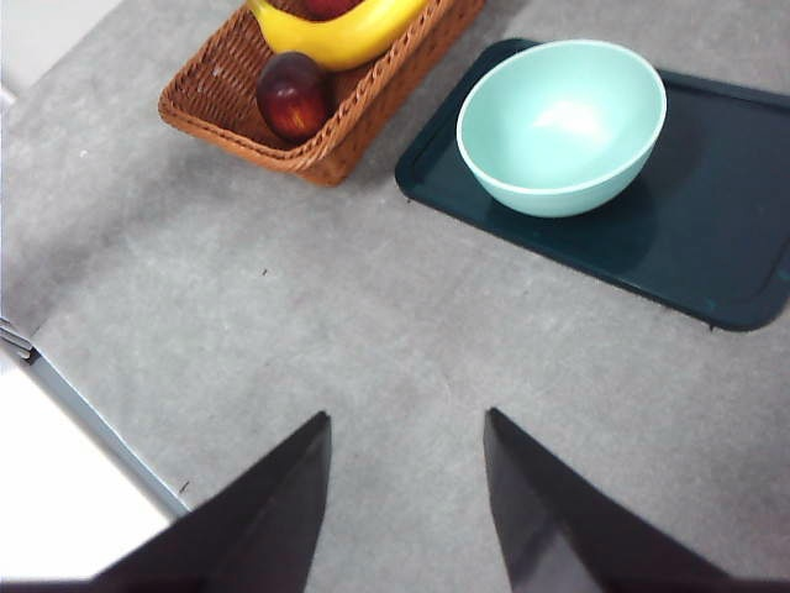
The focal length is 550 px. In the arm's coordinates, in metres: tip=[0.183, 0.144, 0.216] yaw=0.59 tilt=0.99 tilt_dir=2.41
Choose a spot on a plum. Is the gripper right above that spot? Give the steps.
Plum: pixel (293, 94)
Spot straight below the gripper: (538, 559)
Gap right in the picture ≈ -0.133 m
Gap up in the picture ≈ 0.313 m
Picture right, in the arm's axes = (cos(yaw), sin(yaw)) = (cos(0.59), sin(0.59)) = (0.831, 0.556)
Picture up, in the arm's axes = (-sin(yaw), cos(yaw)) = (-0.556, 0.831)
Move = gap right × picture right + gap up × picture up = -0.133 × (0.831, 0.556) + 0.313 × (-0.556, 0.831) = (-0.285, 0.186) m
Target = tip + move = (0.183, 0.144) + (-0.285, 0.186) = (-0.102, 0.330) m
Distance to move = √((-0.285)² + 0.186²) = 0.340 m
Lined up (within 0.02 m)? 0.340 ≥ 0.02, so no
